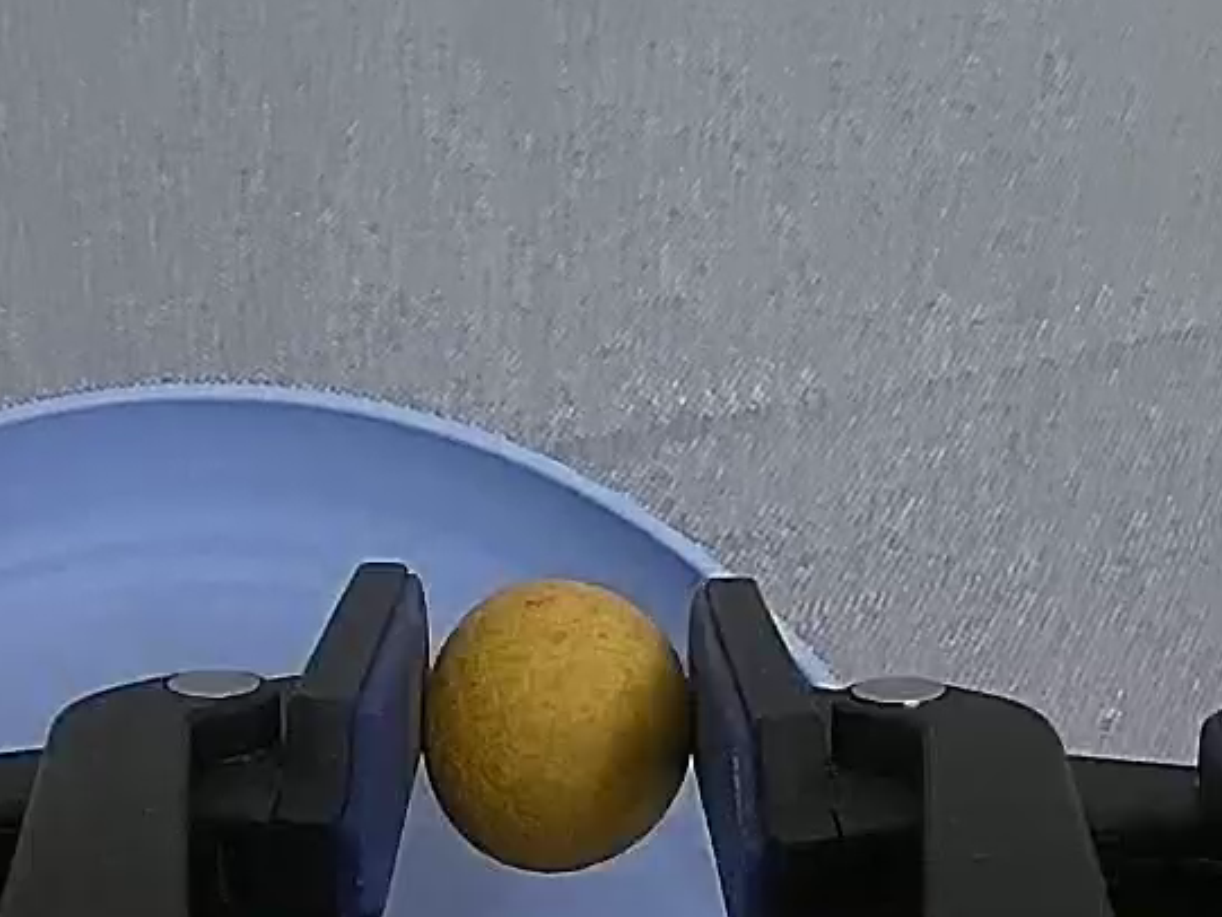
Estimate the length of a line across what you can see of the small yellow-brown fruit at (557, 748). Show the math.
True span ≈ 2.4 cm
Edges: (557, 581), (557, 872)
Apparent span = 872 − 581 = 291 px
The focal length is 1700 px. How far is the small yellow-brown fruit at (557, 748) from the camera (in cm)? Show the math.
Distance from the camera = focal length × true span / apparent span = 1700 × 2.4 / 291 = 14.0 cm
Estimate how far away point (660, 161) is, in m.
0.291
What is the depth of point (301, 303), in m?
0.274
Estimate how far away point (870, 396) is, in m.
0.263
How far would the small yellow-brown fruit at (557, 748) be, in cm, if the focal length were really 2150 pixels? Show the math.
Distance from the camera = focal length × true span / apparent span = 2150 × 2.4 / 291 = 17.7 cm
